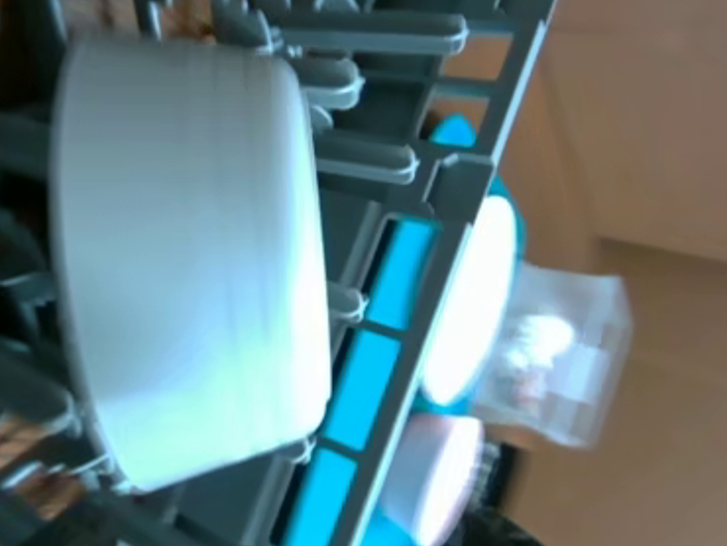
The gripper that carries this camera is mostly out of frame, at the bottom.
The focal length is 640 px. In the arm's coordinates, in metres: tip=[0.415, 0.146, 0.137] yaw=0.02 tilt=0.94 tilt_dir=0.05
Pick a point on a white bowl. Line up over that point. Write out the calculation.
White bowl: at (183, 177)
Where the gripper would land: (33, 394)
Gap right in the picture ~ 0.027 m
Gap up in the picture ~ 0.042 m
Picture right, in the arm's axes = (cos(yaw), sin(yaw)) = (cos(0.02), sin(0.02)) = (1.000, 0.020)
Picture up, in the arm's axes = (-sin(yaw), cos(yaw)) = (-0.020, 1.000)
Move = gap right * picture right + gap up * picture up = 0.027 * (1.000, 0.020) + 0.042 * (-0.020, 1.000) = (0.026, 0.043) m
New position = tip + move = (0.415, 0.146) + (0.026, 0.043) = (0.441, 0.189) m
Length of the move = sqrt(0.026**2 + 0.043**2) = 0.050 m
Already lined up (within 0.02 m)? 0.050 >= 0.02, so no
